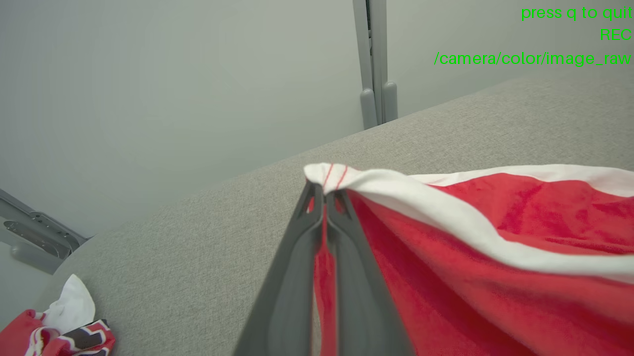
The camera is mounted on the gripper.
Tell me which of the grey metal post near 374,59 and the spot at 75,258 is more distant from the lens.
the grey metal post near 374,59

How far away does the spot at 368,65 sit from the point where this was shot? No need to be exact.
62 cm

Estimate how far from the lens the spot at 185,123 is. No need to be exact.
60 cm

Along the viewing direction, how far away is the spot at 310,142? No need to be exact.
73 cm

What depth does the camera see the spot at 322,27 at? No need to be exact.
54 cm

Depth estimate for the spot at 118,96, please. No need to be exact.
52 cm

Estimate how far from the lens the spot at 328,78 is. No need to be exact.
62 cm

